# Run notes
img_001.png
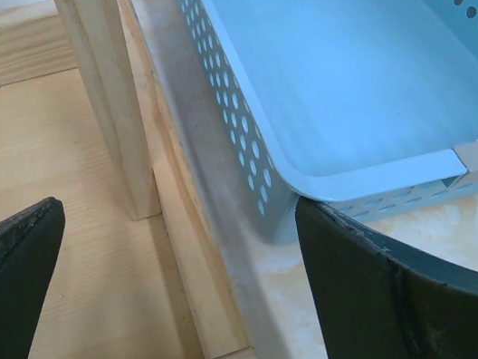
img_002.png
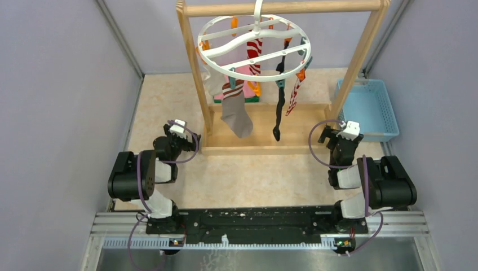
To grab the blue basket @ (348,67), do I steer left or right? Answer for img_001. Right.
